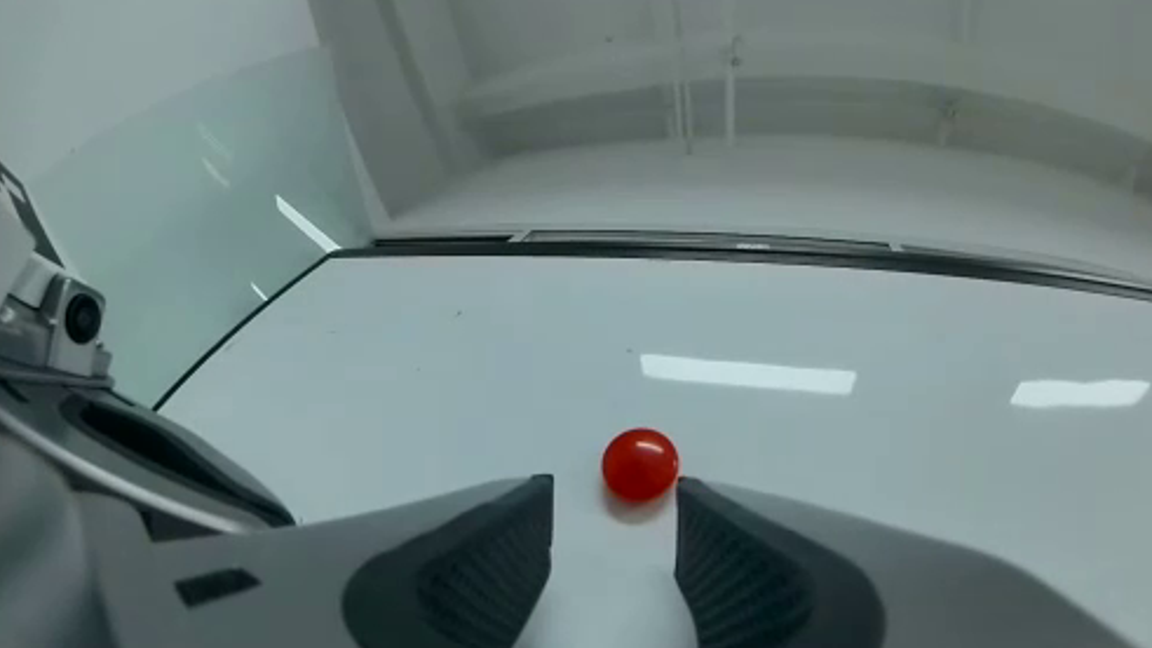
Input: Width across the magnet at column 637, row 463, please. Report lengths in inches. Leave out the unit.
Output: 1.1
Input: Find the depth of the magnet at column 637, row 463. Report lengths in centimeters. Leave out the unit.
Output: 12.1
